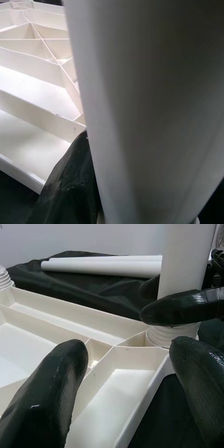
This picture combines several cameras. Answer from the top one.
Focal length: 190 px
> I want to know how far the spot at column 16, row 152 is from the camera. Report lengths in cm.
It's 16.3 cm away.
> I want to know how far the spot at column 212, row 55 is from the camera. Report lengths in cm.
It's 4.2 cm away.
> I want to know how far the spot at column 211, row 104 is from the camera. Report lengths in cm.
It's 4.8 cm away.
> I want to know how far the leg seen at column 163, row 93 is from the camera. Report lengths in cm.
It's 4.8 cm away.
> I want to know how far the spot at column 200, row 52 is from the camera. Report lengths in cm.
It's 4.2 cm away.
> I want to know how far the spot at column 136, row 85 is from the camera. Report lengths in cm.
It's 4.9 cm away.
